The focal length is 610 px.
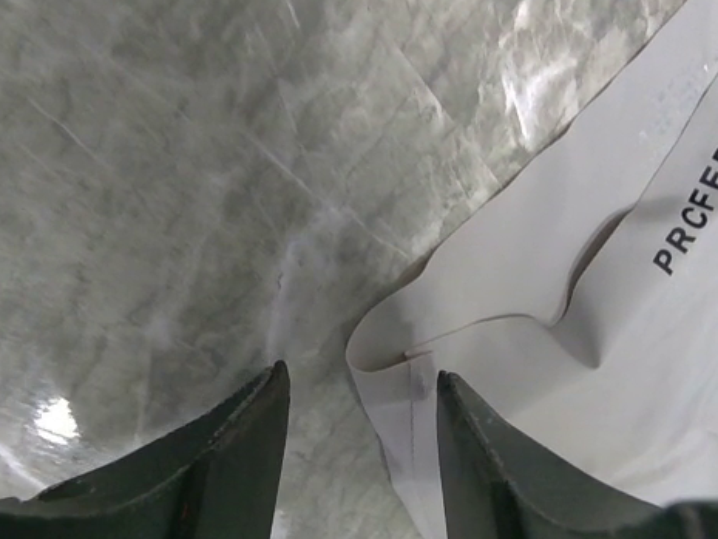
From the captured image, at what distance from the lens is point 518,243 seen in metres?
0.17

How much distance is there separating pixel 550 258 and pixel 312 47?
0.09 m

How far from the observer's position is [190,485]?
0.258 feet

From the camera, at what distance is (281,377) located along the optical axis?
0.463 ft

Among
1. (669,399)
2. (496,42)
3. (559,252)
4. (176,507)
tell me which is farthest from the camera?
(669,399)

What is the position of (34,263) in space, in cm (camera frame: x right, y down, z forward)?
(-6.4, -0.1, 12.3)

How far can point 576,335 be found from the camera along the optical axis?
193 mm

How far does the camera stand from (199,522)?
0.08m

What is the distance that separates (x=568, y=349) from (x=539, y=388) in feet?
0.05

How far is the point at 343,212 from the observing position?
0.481 feet

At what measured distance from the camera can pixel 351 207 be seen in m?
0.15

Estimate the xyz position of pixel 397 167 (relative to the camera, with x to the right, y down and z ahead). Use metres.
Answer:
(0.010, -0.025, 0.149)

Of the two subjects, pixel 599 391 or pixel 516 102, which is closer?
pixel 516 102

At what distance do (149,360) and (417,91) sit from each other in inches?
3.47

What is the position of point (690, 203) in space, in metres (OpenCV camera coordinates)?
(0.104, -0.021, 0.185)

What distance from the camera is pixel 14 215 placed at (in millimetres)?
119

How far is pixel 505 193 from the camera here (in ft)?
0.54

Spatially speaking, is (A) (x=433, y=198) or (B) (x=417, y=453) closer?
(A) (x=433, y=198)

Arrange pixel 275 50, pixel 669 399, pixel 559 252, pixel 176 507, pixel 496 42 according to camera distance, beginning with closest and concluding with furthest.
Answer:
pixel 176 507 < pixel 275 50 < pixel 496 42 < pixel 559 252 < pixel 669 399

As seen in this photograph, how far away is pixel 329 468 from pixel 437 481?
0.04 meters

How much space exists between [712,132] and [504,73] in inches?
3.27

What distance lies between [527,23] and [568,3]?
0.53 inches
